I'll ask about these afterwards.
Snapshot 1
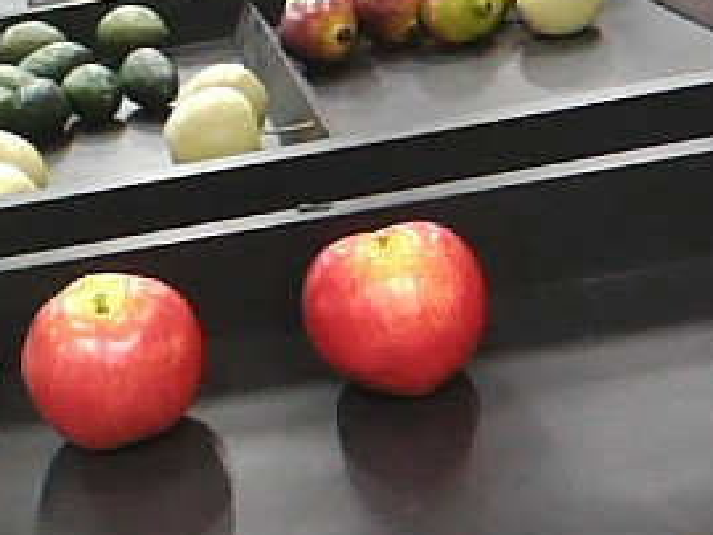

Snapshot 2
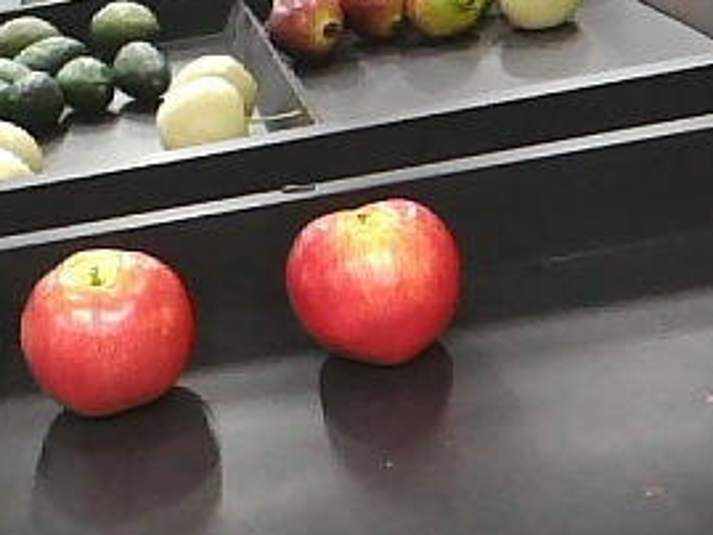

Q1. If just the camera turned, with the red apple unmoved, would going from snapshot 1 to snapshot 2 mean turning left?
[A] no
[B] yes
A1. B

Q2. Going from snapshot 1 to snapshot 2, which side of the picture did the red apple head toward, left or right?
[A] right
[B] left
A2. A

